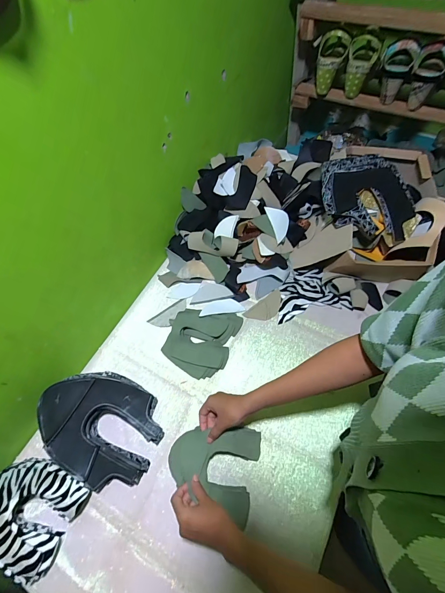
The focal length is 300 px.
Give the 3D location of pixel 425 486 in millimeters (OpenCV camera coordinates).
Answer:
(157, 147, 232)

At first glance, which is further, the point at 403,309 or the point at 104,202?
the point at 104,202

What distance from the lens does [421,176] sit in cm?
75.1

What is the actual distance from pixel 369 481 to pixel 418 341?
151 mm

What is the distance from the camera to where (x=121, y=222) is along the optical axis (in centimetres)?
69.6

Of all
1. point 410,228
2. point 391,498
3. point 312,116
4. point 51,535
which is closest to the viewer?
point 391,498

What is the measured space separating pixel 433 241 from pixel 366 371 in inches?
15.45

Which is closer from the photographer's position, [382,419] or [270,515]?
[382,419]

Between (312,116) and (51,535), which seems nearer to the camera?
(51,535)

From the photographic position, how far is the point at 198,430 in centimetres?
60.4

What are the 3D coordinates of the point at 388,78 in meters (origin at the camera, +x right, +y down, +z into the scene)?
(0.450, -0.591, 0.812)

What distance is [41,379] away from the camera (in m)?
0.612

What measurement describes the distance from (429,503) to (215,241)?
0.647 meters

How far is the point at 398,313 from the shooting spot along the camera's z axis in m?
0.352

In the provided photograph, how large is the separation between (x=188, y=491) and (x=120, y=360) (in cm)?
32.2

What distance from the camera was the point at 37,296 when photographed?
516 mm

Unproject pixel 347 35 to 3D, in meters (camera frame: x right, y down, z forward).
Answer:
(0.350, -0.731, 0.839)

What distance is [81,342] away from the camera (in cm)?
68.2

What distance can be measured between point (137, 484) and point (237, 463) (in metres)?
0.202

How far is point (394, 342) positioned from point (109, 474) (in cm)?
56.2

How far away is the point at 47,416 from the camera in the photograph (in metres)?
0.584

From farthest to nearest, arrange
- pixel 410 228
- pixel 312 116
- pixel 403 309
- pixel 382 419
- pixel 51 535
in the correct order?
1. pixel 312 116
2. pixel 410 228
3. pixel 51 535
4. pixel 403 309
5. pixel 382 419

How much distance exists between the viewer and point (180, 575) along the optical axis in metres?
0.531
